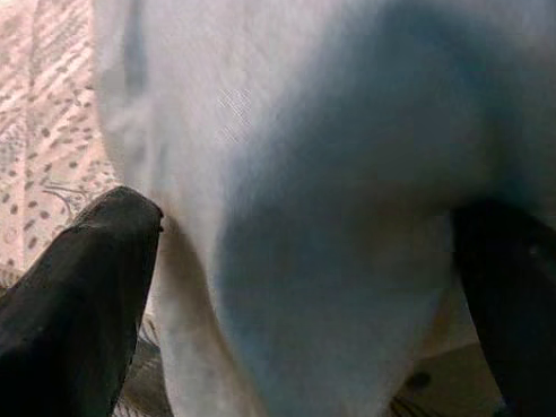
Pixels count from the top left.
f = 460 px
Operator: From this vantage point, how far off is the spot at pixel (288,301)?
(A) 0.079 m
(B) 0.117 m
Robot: A
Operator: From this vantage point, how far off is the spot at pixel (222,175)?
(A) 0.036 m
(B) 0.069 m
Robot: B
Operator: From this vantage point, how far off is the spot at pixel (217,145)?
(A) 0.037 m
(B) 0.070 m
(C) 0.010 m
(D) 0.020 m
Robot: B
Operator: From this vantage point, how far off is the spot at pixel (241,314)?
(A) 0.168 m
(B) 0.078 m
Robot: B
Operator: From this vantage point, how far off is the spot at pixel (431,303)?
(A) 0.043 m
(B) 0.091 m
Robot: B
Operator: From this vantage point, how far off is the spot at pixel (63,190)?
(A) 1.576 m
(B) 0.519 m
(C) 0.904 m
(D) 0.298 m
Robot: D
